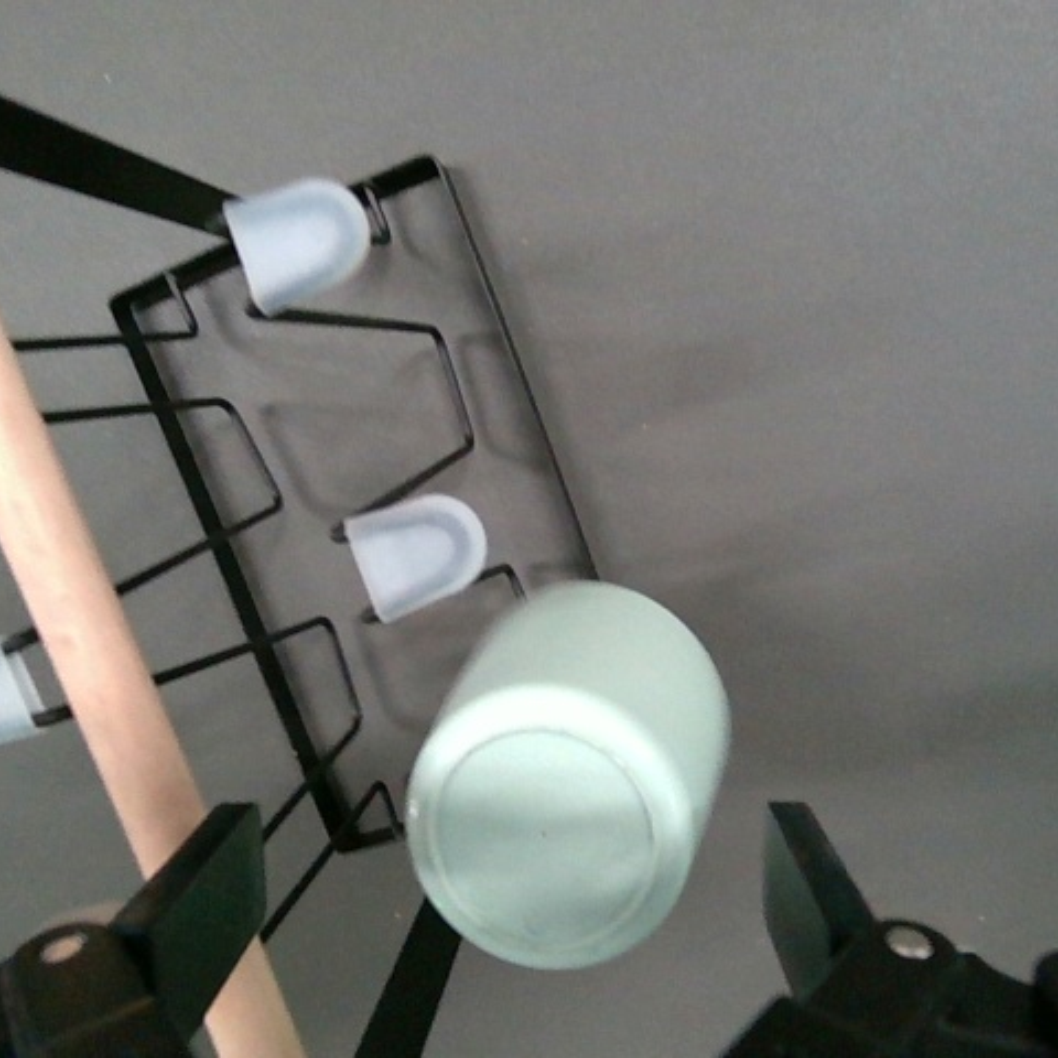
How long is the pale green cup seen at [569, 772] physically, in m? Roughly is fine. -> About 0.09 m.
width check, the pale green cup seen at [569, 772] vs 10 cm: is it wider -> No.
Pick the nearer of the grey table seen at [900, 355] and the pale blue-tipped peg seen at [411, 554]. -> The pale blue-tipped peg, it seems.
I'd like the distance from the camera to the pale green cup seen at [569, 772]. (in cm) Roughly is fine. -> 16 cm or so.
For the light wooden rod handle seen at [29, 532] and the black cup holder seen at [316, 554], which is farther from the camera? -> The black cup holder is more distant.
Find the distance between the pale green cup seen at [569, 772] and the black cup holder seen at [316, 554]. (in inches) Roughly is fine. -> approx 8 in
